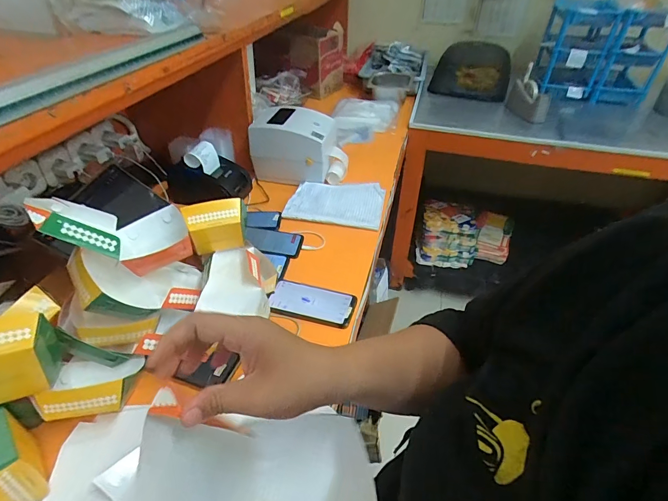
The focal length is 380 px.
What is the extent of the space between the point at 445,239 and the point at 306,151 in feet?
3.271

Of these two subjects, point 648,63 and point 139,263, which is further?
point 648,63

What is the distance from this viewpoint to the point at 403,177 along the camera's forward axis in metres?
1.548

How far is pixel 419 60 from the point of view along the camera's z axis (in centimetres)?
197.2

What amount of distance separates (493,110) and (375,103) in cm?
56.2

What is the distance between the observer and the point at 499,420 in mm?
233

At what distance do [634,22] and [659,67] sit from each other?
0.712 feet

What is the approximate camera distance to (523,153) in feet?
4.380

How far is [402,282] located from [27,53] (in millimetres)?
1565

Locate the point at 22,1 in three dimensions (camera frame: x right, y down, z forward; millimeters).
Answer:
(-551, -441, 668)

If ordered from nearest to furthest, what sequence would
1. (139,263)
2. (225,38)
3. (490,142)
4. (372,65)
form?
(139,263) < (225,38) < (490,142) < (372,65)

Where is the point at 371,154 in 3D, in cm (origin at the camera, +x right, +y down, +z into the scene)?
(14.0, -35.9, 141.5)

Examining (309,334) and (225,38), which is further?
(225,38)

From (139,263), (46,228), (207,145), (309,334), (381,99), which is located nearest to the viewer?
(46,228)

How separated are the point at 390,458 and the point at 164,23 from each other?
843 millimetres

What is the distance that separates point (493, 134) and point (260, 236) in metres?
0.924

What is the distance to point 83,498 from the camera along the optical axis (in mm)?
466

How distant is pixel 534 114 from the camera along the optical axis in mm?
1405

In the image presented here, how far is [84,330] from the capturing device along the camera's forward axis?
1.728ft

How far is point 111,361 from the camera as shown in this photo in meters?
0.576

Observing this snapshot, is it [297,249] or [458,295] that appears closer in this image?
[297,249]

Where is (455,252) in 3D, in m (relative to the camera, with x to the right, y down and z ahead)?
(0.574, 0.008, 1.774)

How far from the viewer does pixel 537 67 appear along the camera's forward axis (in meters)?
1.691
